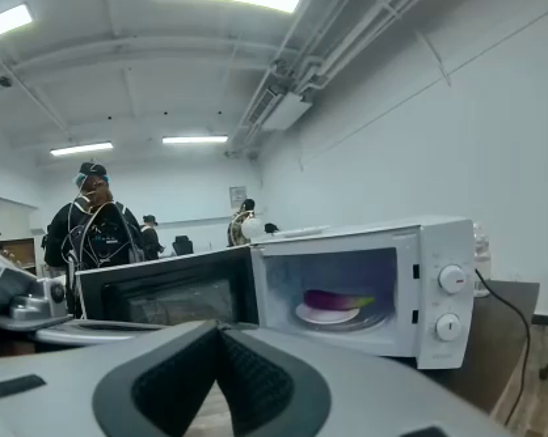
Looking at the surface at (197, 67) and the surface at (319, 220), the one further back is the surface at (319, 220).
The z-distance from the camera to the surface at (83, 56) is 1.30 m.
Along the camera's viewing axis, the surface at (210, 206) is 4.34 m out.
The estimated depth of the surface at (272, 138) from the camera is 4.37 m.
The distance between the lens and the surface at (252, 189) is 4.83 m.
The straight-line distance between the surface at (319, 220) and the surface at (197, 67) is 3.04 m.
From the viewpoint of this photo, the surface at (160, 56) is 1.78 m away.
The Euclidean distance from the surface at (272, 138) to the surface at (210, 206) measures 2.09 m.
